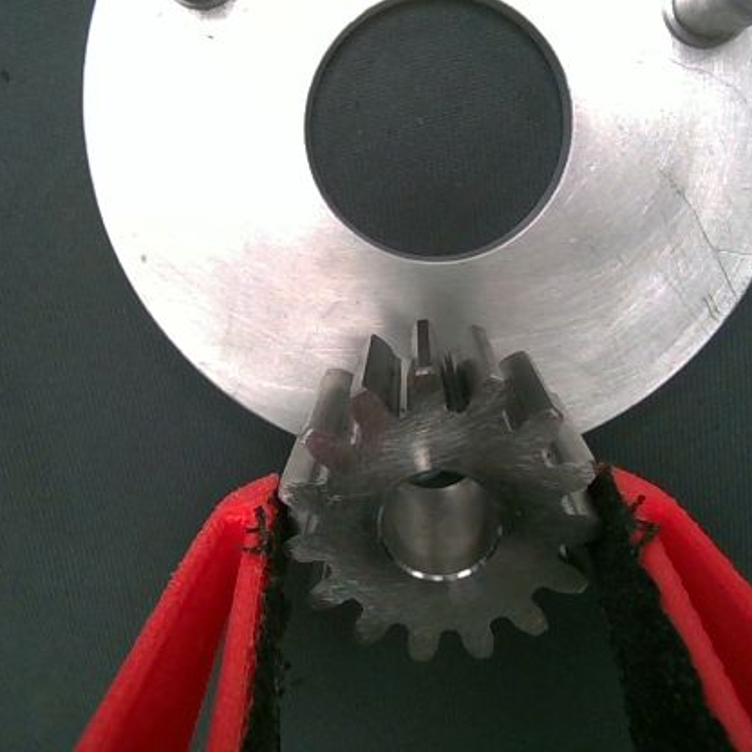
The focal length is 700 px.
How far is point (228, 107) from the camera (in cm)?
12.9
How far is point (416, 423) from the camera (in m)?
0.08
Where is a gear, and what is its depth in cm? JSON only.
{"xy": [432, 488], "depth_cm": 9.9}
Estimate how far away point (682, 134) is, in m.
0.13
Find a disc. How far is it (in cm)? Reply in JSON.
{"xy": [642, 250], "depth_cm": 13.4}
